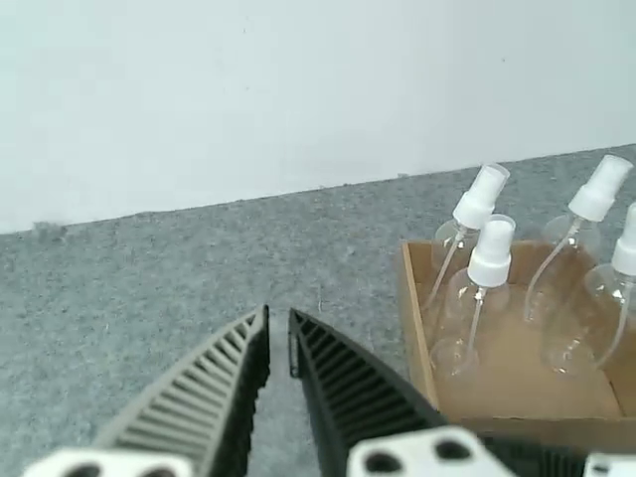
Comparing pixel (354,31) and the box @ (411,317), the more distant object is pixel (354,31).
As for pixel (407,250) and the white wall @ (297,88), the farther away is the white wall @ (297,88).
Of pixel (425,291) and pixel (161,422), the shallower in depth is pixel (161,422).
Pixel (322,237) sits 47 cm from the camera.
